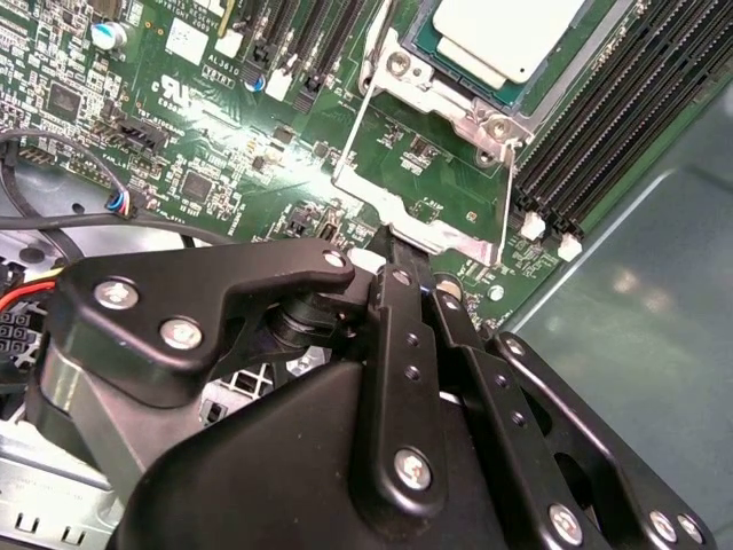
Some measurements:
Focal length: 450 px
<question>What's the distance from my viewpoint to the cpu cover at [391, 211] in mm? A rough figure will do. Tell me briefly.</question>
<answer>About 162 millimetres from the camera.</answer>
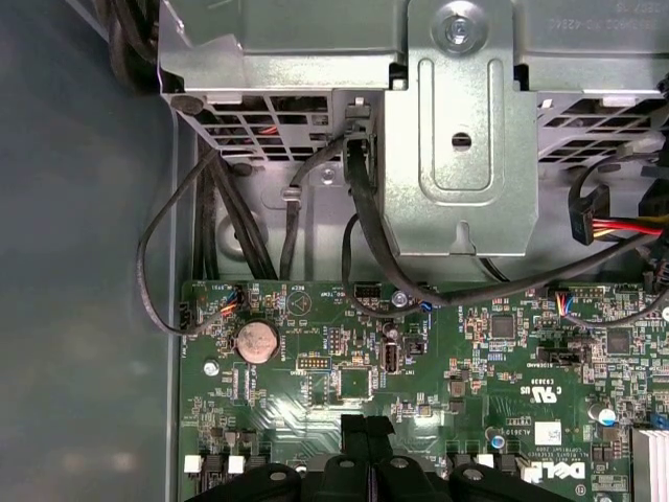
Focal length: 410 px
<question>What's the distance from my viewpoint to the metal drive bracket at [460, 137] in mm? A rough figure will do. Tell me briefly.</question>
<answer>About 130 millimetres from the camera.</answer>
